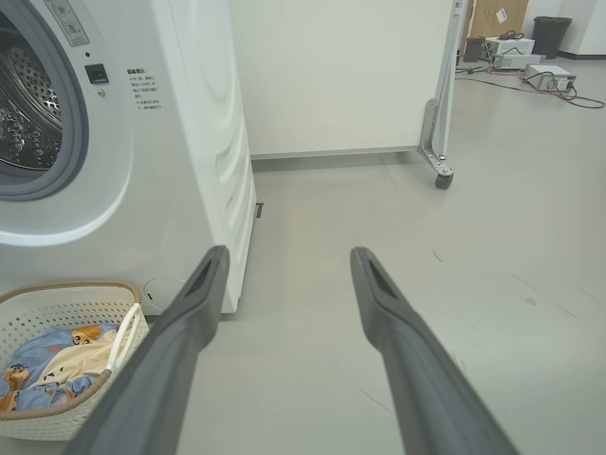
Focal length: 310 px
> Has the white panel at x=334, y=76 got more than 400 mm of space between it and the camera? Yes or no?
Yes.
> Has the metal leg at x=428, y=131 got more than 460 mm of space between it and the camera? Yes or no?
Yes.
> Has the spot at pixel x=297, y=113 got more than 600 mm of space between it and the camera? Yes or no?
Yes.
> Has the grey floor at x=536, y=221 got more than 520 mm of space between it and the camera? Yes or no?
Yes.
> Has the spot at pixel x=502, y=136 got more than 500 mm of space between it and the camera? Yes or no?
Yes.
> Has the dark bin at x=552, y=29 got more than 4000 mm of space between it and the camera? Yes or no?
No.
